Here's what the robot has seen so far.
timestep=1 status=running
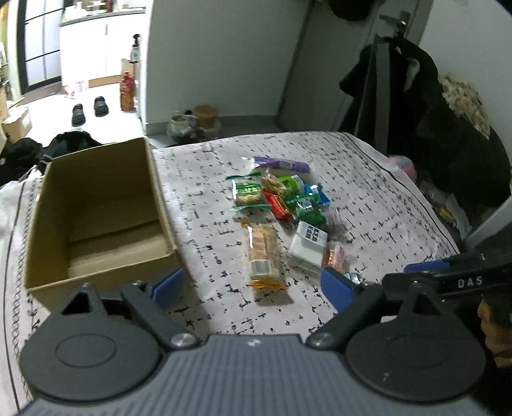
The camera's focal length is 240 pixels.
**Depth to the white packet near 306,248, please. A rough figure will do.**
~31 centimetres

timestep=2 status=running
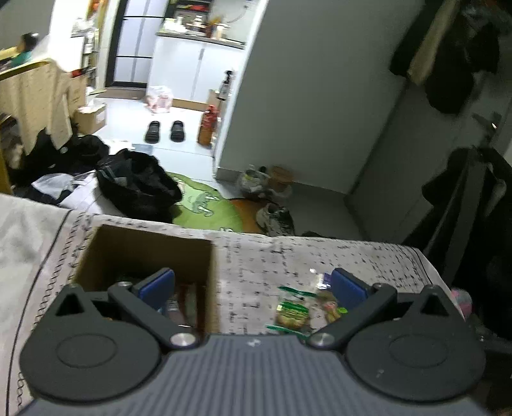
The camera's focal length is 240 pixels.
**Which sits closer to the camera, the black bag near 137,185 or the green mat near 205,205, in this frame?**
The black bag

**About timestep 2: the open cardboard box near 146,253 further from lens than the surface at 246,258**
No

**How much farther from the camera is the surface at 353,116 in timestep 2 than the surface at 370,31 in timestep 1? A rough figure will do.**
41 centimetres

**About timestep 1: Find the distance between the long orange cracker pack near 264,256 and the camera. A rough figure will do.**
~29 centimetres

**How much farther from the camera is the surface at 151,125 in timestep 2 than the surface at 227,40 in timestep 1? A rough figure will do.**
44 centimetres

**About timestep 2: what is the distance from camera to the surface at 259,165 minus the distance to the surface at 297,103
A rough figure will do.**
~23 centimetres

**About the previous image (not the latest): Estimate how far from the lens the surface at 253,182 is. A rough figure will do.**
~38 centimetres

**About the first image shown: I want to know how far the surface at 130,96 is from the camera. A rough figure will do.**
~136 centimetres

